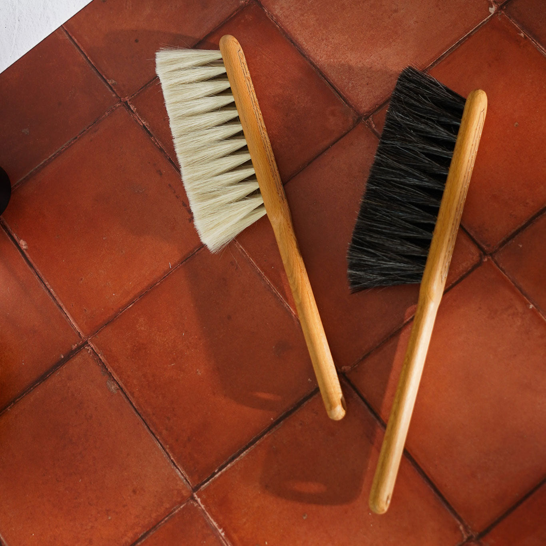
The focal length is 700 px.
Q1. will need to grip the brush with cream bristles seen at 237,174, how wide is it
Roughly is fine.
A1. Approximately 8 centimetres

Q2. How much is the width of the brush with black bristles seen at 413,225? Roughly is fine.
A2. Approximately 8 centimetres

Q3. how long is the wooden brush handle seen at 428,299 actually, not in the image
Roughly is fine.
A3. Approximately 34 centimetres

